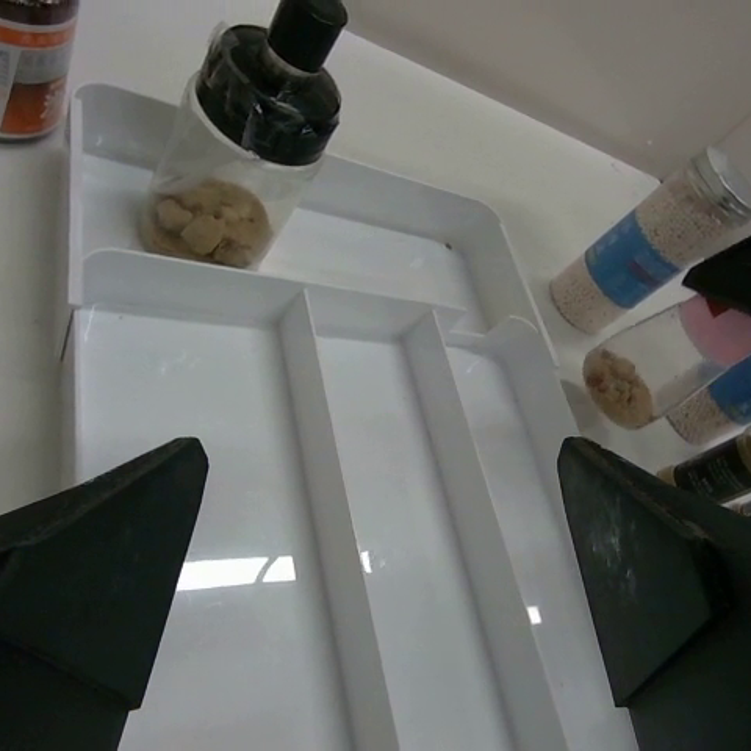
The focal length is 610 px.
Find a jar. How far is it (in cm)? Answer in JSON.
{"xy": [707, 199], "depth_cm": 39.7}
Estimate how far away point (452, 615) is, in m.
0.29
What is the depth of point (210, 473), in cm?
26.1
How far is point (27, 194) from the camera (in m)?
0.28
